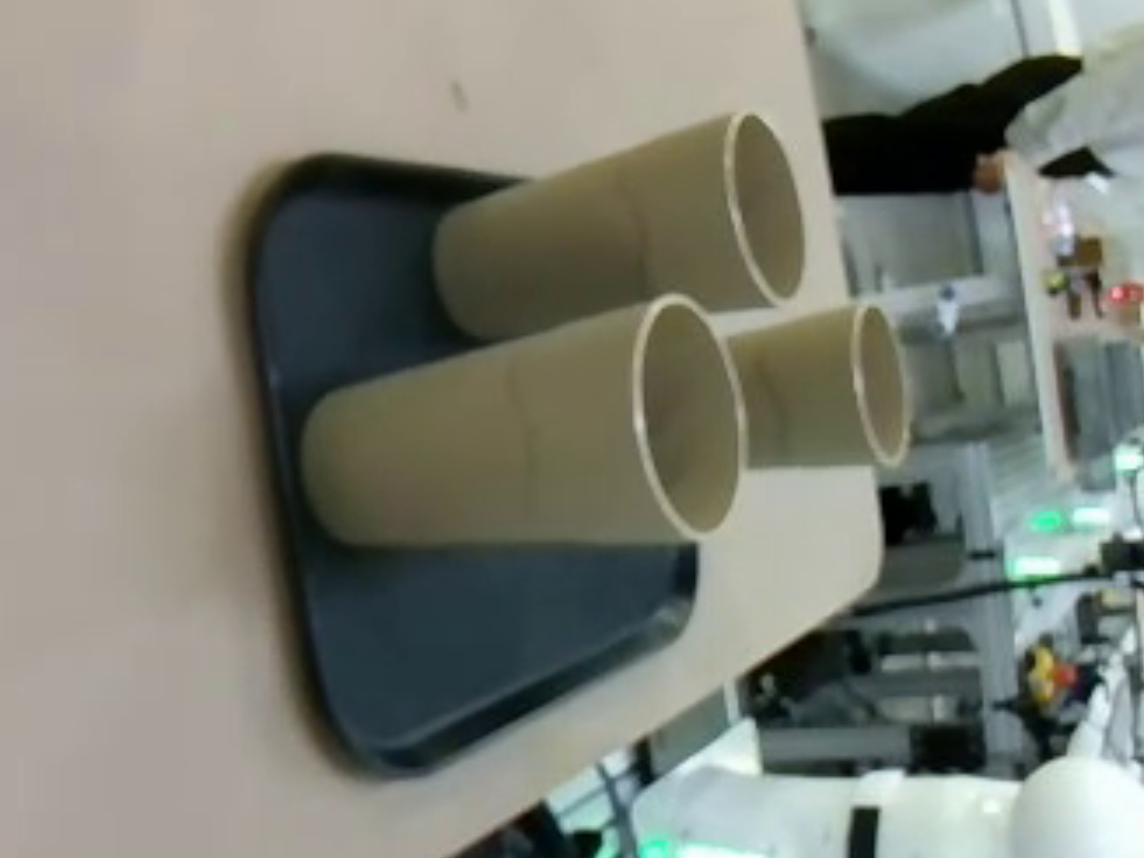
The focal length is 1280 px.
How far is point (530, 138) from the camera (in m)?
0.68
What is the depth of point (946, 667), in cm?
260.8
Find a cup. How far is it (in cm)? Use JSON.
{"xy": [690, 211], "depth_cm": 50.5}
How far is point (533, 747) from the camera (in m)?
0.62
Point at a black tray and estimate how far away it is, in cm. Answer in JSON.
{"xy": [432, 649], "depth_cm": 55.9}
